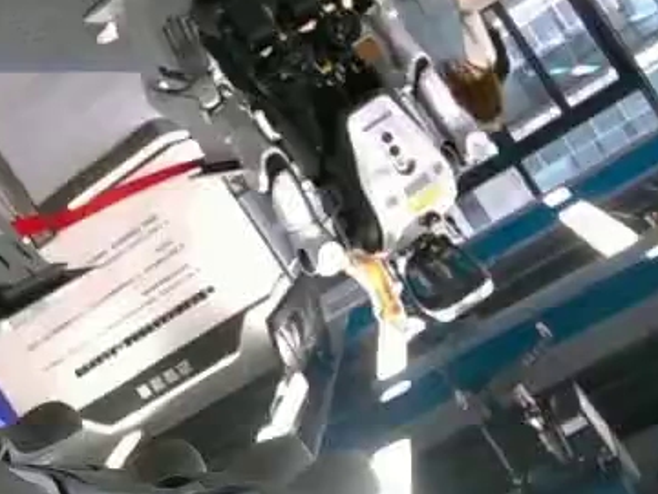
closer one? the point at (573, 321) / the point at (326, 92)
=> point at (326, 92)
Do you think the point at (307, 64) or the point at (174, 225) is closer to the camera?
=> point at (307, 64)
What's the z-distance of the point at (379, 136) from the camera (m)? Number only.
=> 2.19
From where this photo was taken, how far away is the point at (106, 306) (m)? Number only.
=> 8.23
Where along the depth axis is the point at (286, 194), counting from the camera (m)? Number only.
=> 2.14
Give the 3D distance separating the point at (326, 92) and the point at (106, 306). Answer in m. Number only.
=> 6.53
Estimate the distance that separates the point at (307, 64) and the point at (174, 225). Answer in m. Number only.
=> 6.06
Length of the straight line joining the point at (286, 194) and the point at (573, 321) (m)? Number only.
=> 2.82
